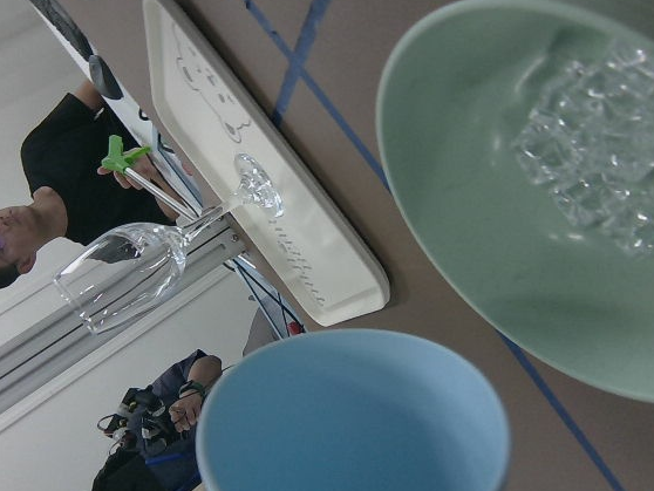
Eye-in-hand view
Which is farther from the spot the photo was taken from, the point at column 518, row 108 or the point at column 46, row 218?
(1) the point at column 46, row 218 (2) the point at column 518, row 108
(1)
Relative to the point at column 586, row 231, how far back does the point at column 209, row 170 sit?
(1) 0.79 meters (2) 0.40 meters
(2)
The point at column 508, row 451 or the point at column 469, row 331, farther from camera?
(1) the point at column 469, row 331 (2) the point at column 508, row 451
(1)
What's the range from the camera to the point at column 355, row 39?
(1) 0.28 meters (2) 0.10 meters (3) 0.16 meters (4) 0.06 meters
(1)
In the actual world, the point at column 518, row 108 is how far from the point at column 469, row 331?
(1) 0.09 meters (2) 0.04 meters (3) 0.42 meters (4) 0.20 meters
(4)
